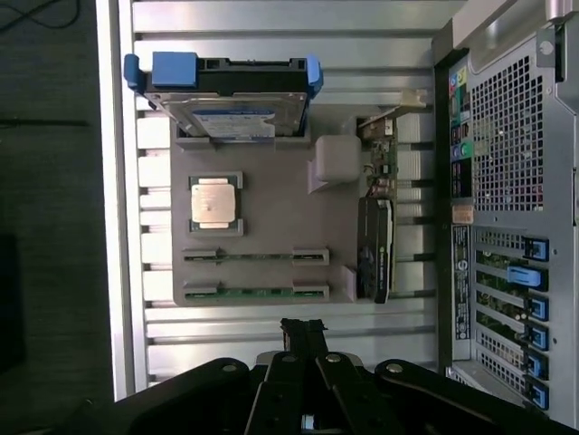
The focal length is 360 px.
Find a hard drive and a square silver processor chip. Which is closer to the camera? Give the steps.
Hard drive: pixel (223, 100), depth ≈ 22.8 cm
Square silver processor chip: pixel (213, 194), depth ≈ 35.4 cm
Comparison: 22.8 < 35.4
Answer: hard drive
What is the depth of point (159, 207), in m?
0.37
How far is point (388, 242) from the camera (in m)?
0.30
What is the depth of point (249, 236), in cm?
36.9
